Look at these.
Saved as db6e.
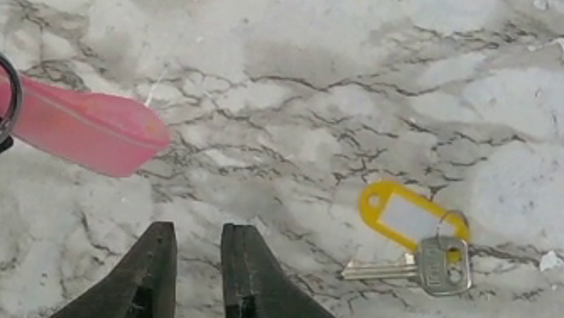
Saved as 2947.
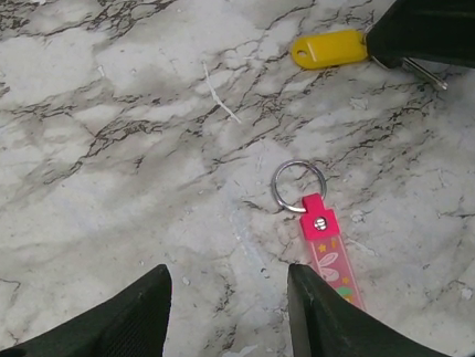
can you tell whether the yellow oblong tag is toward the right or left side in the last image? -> right
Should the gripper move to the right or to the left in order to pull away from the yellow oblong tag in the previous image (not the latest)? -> left
